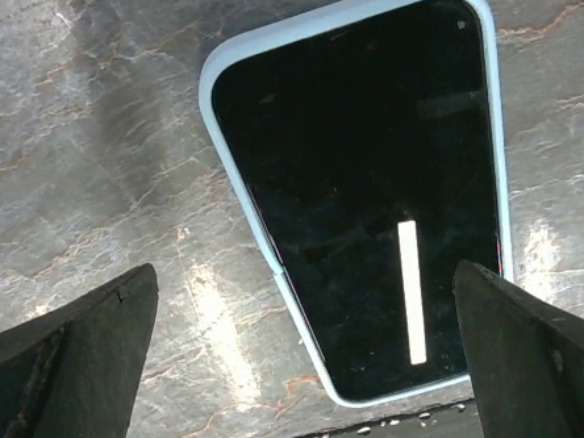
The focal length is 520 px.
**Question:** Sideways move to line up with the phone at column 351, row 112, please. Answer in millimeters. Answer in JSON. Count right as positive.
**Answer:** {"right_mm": 12}

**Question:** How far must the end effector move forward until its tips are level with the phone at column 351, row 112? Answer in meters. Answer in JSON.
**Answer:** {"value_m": 0.025}

